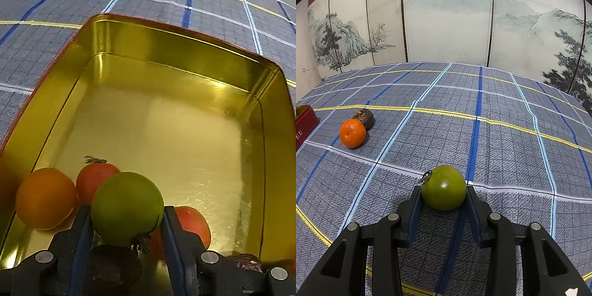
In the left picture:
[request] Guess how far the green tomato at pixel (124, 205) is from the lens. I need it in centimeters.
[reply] Approx. 10.0 cm
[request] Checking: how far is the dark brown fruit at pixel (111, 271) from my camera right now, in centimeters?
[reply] Approx. 11.4 cm
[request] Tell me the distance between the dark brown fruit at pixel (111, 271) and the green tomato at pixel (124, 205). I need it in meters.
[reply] Approx. 0.043 m
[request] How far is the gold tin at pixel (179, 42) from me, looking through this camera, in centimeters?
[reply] Approx. 18.8 cm
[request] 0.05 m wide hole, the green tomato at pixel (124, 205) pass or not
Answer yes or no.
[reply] Yes
